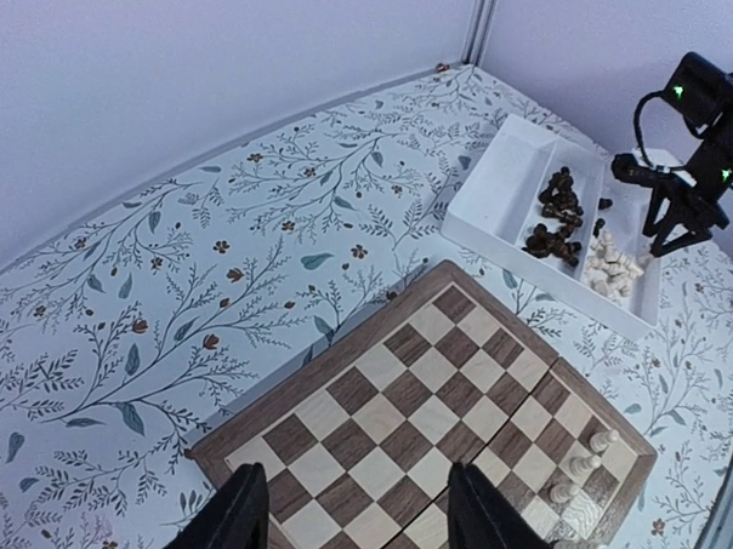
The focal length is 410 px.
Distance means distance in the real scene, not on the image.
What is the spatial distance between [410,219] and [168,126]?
315mm

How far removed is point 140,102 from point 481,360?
0.449 meters

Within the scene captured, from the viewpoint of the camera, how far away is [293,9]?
17.56 inches

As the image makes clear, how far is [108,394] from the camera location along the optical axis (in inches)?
11.91

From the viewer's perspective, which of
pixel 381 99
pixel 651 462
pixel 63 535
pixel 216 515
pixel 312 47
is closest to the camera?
pixel 216 515

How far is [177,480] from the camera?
0.894 ft

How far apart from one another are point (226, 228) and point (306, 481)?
0.272 meters

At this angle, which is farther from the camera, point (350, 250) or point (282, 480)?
point (350, 250)

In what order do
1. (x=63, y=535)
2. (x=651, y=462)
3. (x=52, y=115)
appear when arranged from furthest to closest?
(x=52, y=115) → (x=651, y=462) → (x=63, y=535)

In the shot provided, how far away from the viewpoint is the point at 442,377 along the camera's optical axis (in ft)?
1.062

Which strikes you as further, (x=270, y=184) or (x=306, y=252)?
(x=270, y=184)

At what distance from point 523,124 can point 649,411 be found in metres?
0.425

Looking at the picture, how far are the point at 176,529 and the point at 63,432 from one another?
0.134m

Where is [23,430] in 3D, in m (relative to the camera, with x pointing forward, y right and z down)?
(0.266, -0.309, 0.142)

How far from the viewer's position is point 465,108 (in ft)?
2.015

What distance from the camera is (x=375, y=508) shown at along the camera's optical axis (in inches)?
10.19

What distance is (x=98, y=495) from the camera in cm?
25.2

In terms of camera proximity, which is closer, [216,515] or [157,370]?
[216,515]

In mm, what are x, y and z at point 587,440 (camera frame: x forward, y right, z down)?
(299, 189, 141)

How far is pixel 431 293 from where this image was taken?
0.370 m

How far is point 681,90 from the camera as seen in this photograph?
320 millimetres

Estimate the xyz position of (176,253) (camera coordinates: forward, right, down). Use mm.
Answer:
(396, -195, -21)

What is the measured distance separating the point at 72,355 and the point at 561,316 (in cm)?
48.8
